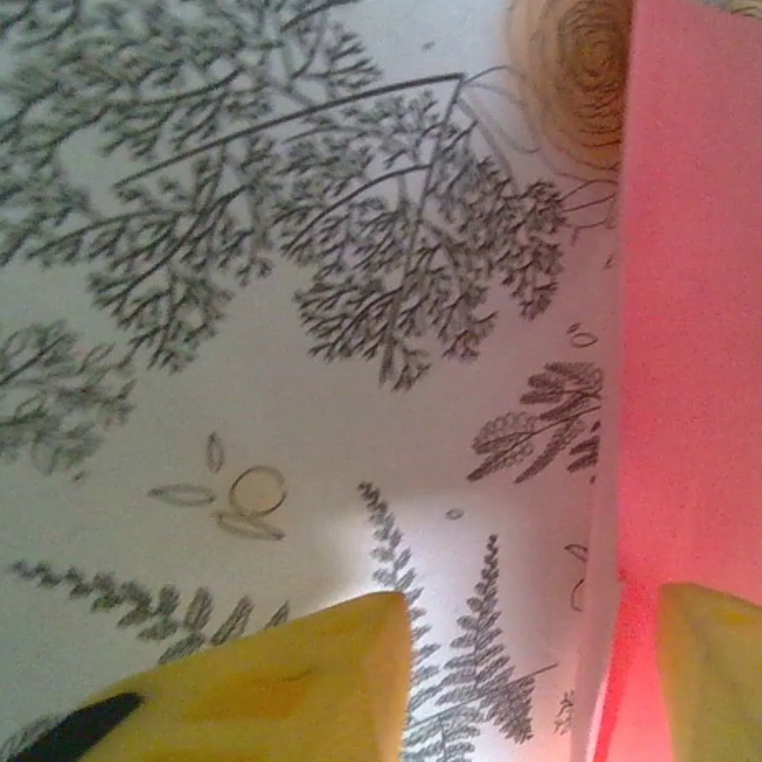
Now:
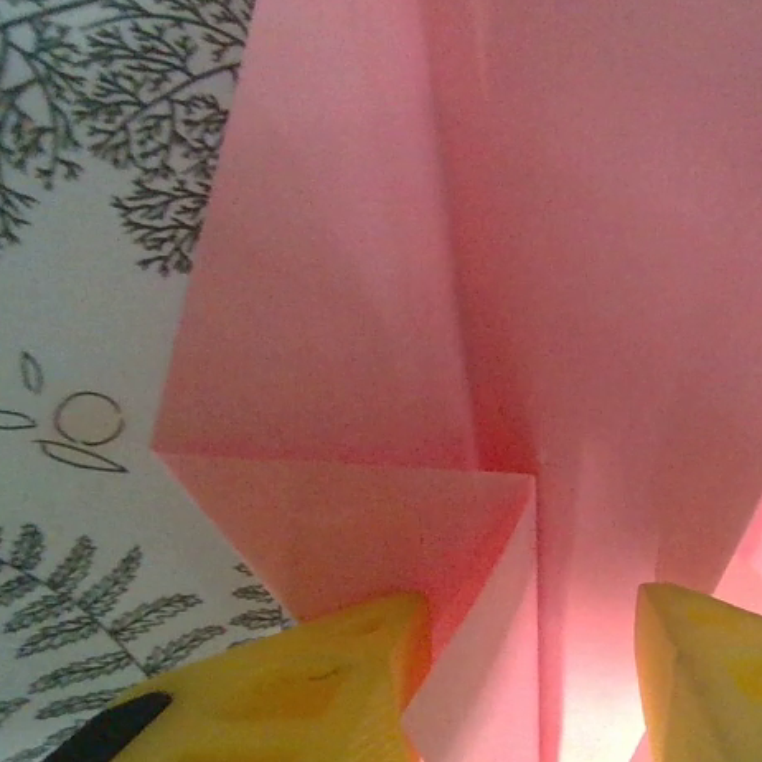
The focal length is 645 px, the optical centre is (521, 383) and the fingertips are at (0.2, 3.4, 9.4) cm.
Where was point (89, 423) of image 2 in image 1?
[258, 495]
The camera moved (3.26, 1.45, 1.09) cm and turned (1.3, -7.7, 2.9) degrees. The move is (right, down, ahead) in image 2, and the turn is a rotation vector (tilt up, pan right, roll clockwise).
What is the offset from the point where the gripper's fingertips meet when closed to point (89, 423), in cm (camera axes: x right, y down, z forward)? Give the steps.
Match in image 1: (258, 495)
Lens distortion: small
With the camera's turn undone = (258, 495) rotated by (-1.3, 7.7, -2.9) degrees = (359, 516)
Disparity in x = 359 − 89 = 270 px
Pixels from centre = 359 − 521 = -162 px
Depth = (focal length × move right − pixels from centre × move ahead) / disparity = (645 × 3.26 − (-162) × 1.09) / 270 = (2102.7 − (-176.58)) / 270 = 2279.28 / 270 = 8.4 cm
Right of the camera = (x − centre x) × depth / focal length = (89 − 521) × 8.4 / 645 = -5.6 cm
Down from the camera = (y − centre y) × depth / focal length = (423 − 383) × 8.4 / 645 = 0.5 cm
From the fingertips = (right, down, depth) − fingertips = (-5.6, 0.5, 8.4) − (0.2, 3.4, 9.4) = (-5.8, -2.9, -1.0) cm
Would the fingertips close on that exact spot? no
